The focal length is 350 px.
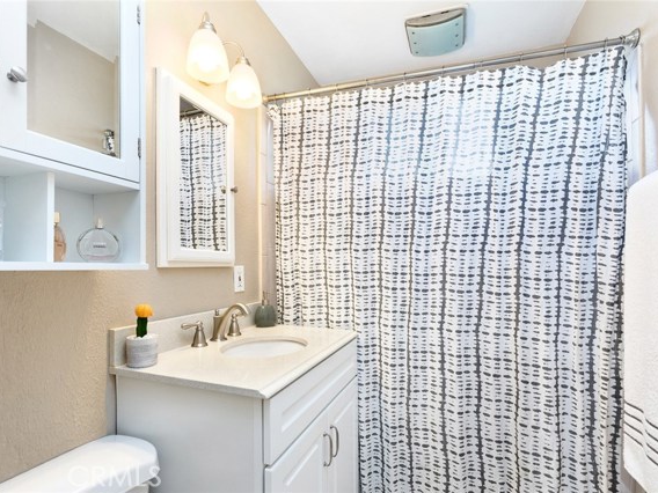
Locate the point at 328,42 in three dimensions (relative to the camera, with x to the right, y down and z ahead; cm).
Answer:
(0, -117, 198)

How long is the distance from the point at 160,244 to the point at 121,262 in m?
0.25

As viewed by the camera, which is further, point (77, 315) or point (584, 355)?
point (584, 355)

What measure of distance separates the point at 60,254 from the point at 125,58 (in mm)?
502

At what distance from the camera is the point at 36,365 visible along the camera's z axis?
0.81 meters

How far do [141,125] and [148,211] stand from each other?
1.01ft

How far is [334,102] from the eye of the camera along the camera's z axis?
1.63 metres

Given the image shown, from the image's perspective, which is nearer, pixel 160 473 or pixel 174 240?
pixel 160 473

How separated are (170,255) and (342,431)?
91 centimetres

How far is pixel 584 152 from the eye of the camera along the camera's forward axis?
1261mm

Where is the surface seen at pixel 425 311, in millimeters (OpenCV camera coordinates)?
(413, 279, 1481)

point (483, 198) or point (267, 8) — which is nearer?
point (483, 198)

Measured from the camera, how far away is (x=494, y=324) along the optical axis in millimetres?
1391

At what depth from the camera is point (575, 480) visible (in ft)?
4.17

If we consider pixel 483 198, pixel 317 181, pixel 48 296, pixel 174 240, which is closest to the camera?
pixel 48 296

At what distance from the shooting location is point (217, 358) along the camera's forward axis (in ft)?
3.59

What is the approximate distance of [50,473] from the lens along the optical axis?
0.78 metres

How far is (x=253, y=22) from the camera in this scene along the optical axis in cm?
166

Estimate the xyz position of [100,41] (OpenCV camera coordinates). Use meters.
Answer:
(-0.55, -0.49, 0.83)

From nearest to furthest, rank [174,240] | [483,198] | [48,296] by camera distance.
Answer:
1. [48,296]
2. [174,240]
3. [483,198]

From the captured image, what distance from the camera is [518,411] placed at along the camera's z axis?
1356mm

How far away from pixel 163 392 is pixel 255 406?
11.4 inches

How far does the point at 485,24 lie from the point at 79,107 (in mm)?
1942
